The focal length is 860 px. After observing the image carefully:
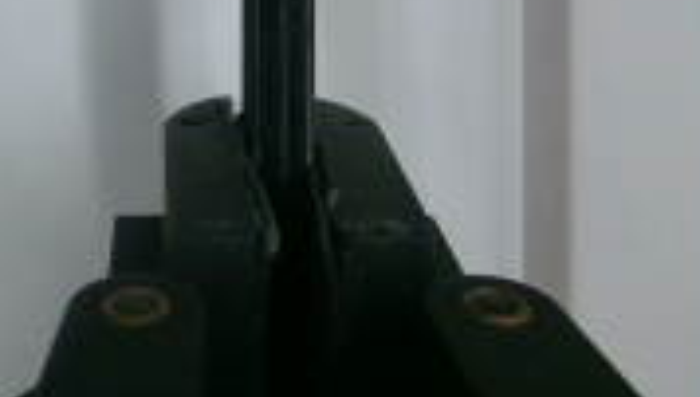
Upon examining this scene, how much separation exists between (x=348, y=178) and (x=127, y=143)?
98 millimetres

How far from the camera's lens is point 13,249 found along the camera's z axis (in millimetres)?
168

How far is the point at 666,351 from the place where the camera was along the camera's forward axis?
9.17 inches

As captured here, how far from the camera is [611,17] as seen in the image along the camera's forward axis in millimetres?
218

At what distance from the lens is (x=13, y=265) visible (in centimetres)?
16.8

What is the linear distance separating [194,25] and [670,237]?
0.428 feet

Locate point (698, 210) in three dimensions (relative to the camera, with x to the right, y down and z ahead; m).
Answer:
(0.085, 0.002, 0.232)

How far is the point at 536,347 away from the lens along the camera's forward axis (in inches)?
2.82

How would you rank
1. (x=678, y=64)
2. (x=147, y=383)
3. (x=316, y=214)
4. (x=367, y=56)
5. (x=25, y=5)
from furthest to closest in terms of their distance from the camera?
(x=678, y=64), (x=367, y=56), (x=25, y=5), (x=316, y=214), (x=147, y=383)

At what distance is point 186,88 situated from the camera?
0.18 metres

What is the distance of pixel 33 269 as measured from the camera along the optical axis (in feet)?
0.56

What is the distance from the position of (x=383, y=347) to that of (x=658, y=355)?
6.64 inches

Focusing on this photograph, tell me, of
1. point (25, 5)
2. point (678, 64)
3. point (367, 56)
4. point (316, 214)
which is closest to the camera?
point (316, 214)

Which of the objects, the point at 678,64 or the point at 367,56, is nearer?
the point at 367,56

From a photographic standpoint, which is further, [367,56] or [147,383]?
[367,56]

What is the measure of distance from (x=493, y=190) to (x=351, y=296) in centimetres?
14.4

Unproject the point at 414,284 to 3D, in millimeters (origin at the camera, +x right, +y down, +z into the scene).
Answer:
(5, 8, 81)

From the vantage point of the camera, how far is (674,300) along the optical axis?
0.23 m

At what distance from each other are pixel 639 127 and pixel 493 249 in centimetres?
4.6

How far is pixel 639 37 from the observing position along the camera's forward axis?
0.22 meters

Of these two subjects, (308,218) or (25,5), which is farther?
(25,5)

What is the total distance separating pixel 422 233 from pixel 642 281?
16.1 centimetres

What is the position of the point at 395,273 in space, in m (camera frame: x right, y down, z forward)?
(0.004, 0.007, 0.080)
